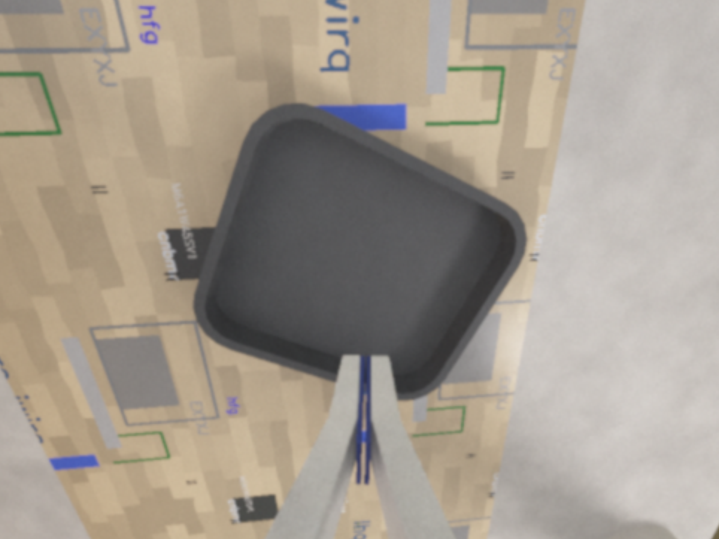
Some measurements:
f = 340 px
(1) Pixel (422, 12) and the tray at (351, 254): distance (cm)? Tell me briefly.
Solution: Around 12.0 cm, point to point.
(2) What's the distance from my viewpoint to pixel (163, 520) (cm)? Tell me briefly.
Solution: It's about 26.7 cm away.
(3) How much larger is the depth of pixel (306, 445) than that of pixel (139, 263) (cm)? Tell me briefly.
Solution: About 5.9 cm further away.
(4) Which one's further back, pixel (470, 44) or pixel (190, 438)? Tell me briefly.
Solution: Pixel (190, 438) is the more distant one.
